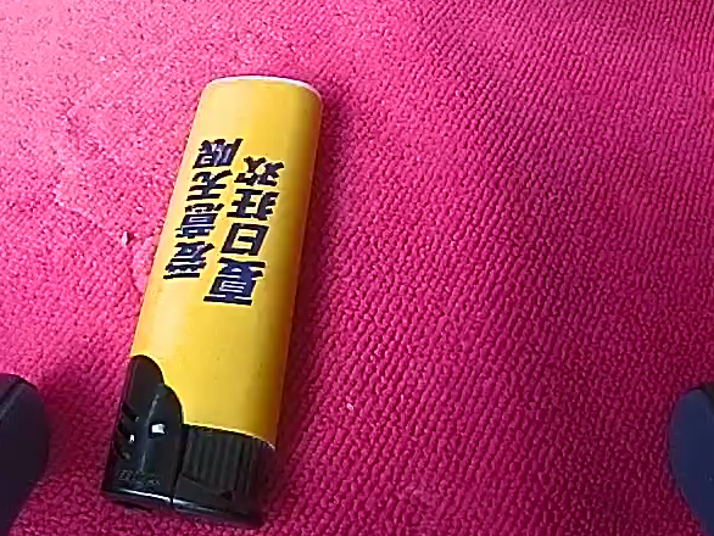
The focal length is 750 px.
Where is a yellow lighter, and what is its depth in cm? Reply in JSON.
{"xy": [195, 435], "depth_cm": 9.8}
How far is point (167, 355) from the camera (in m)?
0.105
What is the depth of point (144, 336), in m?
0.109
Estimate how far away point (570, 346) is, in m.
0.120
